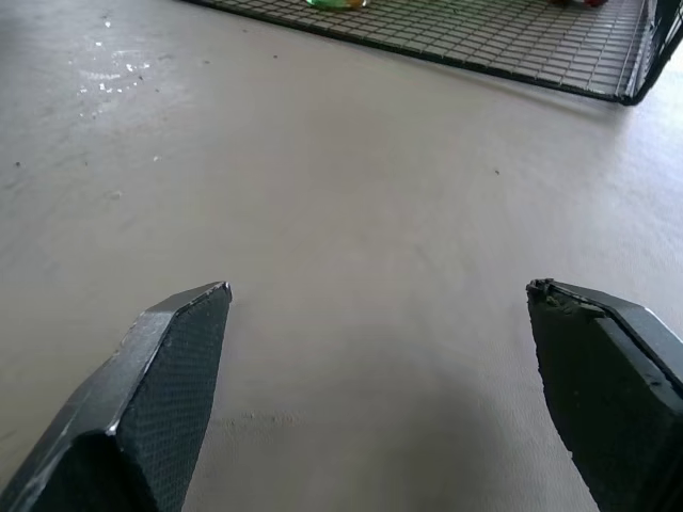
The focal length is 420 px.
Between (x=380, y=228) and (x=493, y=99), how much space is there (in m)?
0.121

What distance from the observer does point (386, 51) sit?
254 mm

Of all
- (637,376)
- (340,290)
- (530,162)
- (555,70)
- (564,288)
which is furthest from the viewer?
(555,70)

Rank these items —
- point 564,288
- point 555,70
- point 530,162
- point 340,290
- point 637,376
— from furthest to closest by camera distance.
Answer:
point 555,70 > point 530,162 > point 340,290 > point 564,288 > point 637,376

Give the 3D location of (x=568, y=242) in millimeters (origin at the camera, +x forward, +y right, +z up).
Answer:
(139, 77, 5)

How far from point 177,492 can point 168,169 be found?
0.401 feet

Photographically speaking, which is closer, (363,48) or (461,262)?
(461,262)

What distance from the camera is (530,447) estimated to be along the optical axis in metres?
0.092

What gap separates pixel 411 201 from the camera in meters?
0.152

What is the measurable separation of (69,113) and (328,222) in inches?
5.16

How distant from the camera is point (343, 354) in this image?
0.108 meters

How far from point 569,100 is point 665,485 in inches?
8.13

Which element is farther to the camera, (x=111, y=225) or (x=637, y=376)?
(x=111, y=225)

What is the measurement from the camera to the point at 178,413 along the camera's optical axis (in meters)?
0.071

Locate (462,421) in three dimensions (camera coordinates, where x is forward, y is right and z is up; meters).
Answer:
(0.096, 0.029, -0.038)

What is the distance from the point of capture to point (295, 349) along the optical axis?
108mm

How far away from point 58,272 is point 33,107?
0.109m

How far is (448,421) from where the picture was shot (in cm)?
9.5

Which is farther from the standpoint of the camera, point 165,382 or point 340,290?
point 340,290

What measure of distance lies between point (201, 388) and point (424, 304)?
6.5 cm

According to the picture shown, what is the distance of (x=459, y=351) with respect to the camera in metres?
0.109

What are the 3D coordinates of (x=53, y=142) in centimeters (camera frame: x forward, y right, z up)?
(17.1, -11.5, 4.7)

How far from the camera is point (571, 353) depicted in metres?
0.079
